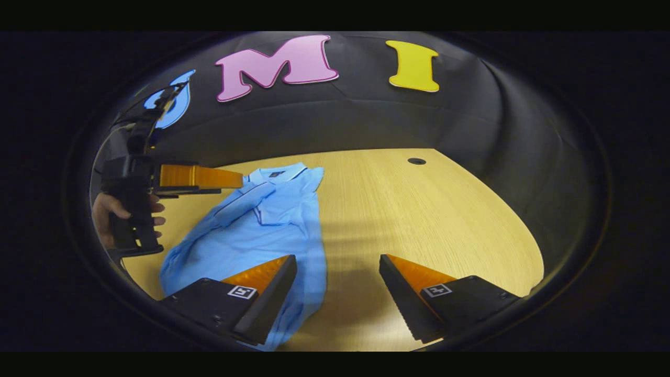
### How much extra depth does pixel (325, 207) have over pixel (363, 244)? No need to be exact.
0.08 m

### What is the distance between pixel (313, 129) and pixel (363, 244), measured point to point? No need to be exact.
0.45 m

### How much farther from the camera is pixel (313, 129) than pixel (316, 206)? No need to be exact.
0.19 m

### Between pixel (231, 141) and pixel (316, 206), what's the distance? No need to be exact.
0.50 m

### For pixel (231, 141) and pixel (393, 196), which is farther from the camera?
Pixel (231, 141)

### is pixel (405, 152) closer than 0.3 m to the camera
Nope

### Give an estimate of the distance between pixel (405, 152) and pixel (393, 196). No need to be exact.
0.32 m

